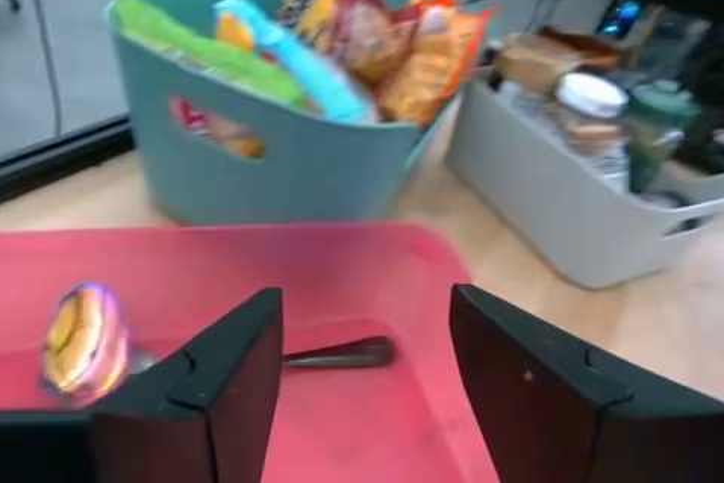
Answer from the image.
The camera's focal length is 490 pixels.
Q: In a mirror-image copy of this photo, is the spoon located at <352, 355> to the right or left of the grey caddy located at <588, 197>?
A: right
Q: Starting at the grey caddy located at <588, 197> in the picture, which horizontal direction leads toward the spoon located at <352, 355>, left or right?
A: left
